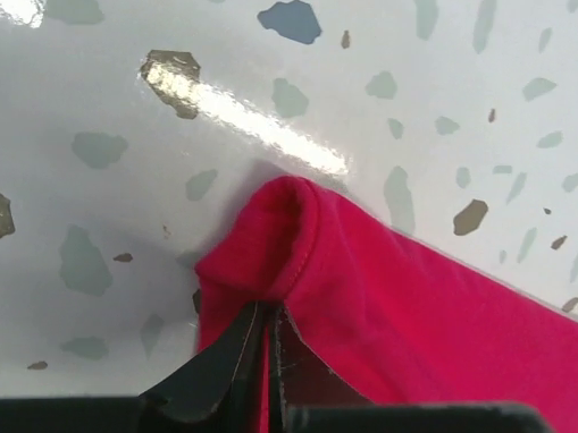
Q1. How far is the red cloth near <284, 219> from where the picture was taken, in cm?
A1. 14.2 centimeters

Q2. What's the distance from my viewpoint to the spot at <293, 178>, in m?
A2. 0.140 meters

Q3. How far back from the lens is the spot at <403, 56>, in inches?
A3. 5.9 inches

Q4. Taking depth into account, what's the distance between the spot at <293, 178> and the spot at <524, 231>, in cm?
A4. 12.7 centimeters

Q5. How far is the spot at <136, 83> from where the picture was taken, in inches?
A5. 4.7 inches

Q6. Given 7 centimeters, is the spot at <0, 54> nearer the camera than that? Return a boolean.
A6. false

